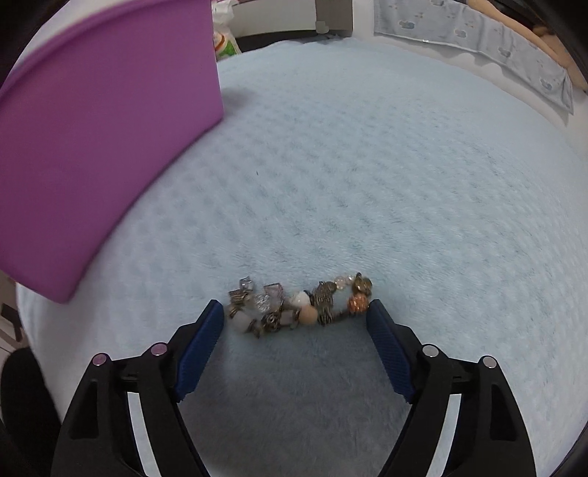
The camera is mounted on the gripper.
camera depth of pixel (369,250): 12.5 cm
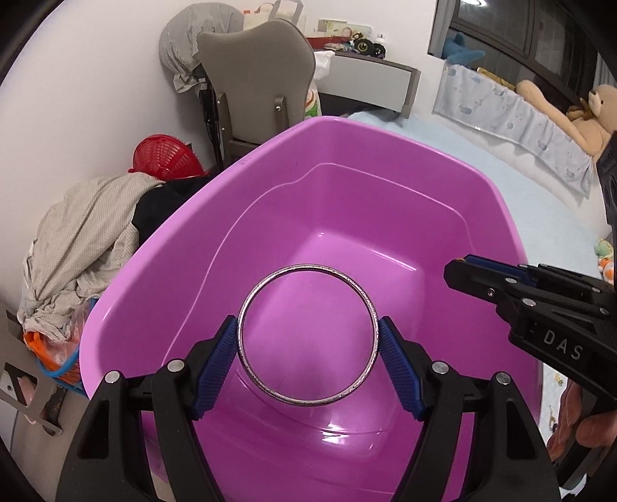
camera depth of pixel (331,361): 26.0 cm
